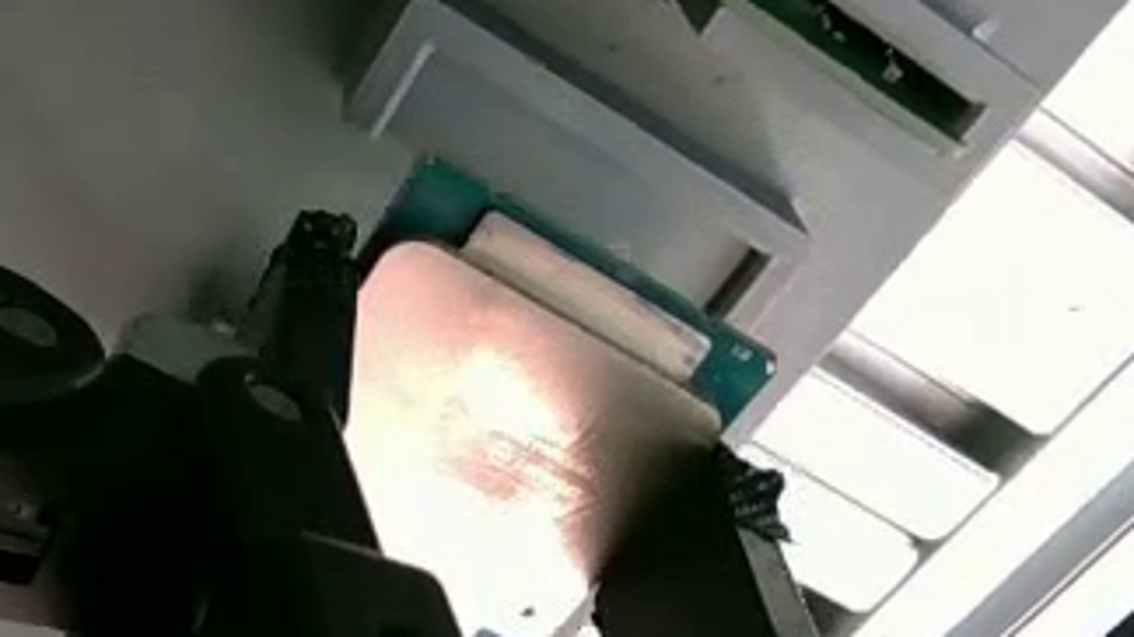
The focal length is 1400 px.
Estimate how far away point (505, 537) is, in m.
0.154
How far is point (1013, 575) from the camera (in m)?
0.221
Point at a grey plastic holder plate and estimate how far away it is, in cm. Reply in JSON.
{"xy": [456, 85], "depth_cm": 15.9}
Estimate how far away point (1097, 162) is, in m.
0.183
